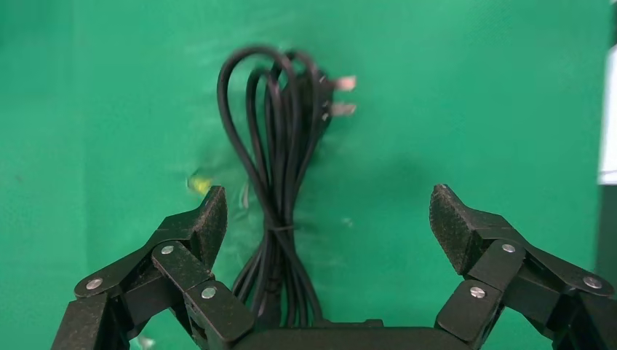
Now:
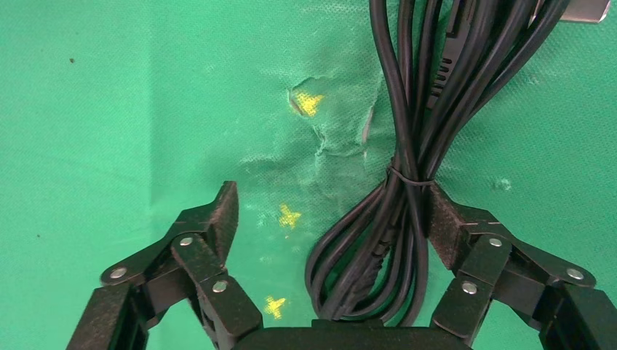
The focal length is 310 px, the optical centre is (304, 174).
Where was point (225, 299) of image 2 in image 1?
on the gripper
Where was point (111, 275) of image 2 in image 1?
on the gripper
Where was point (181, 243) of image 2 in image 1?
on the gripper
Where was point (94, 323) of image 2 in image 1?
on the gripper
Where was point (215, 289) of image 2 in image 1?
on the gripper
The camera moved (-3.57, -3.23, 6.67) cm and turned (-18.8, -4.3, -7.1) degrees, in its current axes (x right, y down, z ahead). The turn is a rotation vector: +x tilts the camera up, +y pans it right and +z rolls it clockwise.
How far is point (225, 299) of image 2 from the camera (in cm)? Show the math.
In image 1: it moves with the camera, so can't triangulate
Depth ≈ 8.2 cm
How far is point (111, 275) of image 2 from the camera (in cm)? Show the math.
In image 1: it moves with the camera, so can't triangulate
Depth ≈ 9.5 cm
